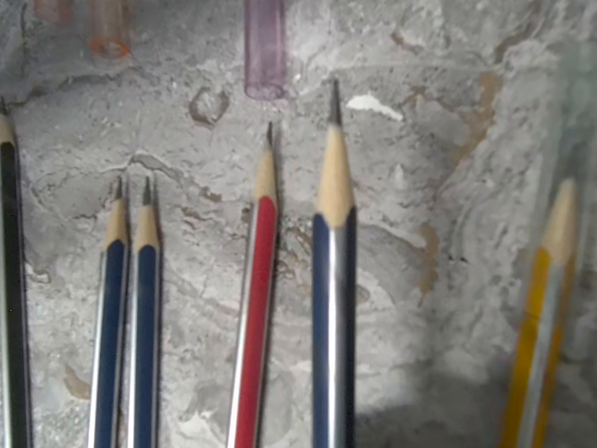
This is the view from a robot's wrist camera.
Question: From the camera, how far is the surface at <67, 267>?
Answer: About 15.8cm.

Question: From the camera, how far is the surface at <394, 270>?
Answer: About 9.7cm.

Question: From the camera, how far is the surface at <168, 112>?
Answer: About 14.0cm.

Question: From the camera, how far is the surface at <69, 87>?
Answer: About 16.8cm.

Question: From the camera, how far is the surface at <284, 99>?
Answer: About 11.8cm.

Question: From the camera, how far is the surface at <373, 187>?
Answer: About 10.2cm.

